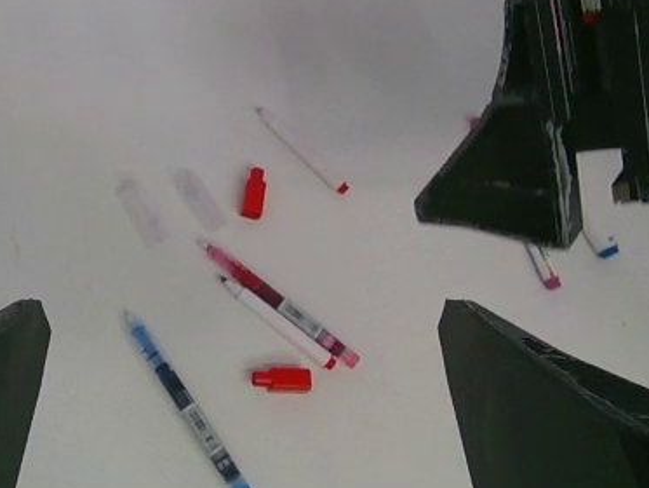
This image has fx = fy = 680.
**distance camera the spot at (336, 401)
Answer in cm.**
It's about 41.0 centimetres away.

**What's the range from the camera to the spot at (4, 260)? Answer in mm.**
About 376 millimetres from the camera.

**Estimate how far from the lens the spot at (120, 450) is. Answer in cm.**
I'd say 35.7 centimetres.

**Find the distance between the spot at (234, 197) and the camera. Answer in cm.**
About 44.2 centimetres.

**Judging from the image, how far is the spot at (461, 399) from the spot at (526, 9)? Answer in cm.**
approx 16.0 centimetres

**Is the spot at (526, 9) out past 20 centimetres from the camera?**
yep

